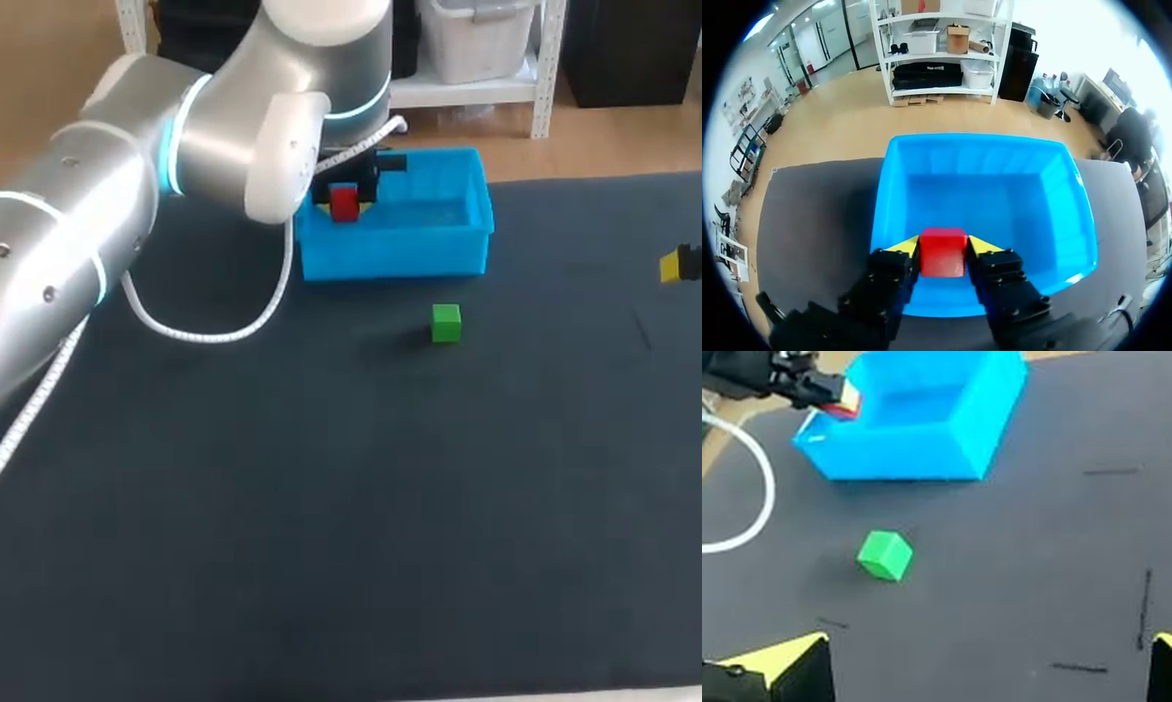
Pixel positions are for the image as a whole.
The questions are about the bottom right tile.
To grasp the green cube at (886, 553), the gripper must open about 4.5 cm.
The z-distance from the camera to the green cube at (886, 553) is 35.2 cm.
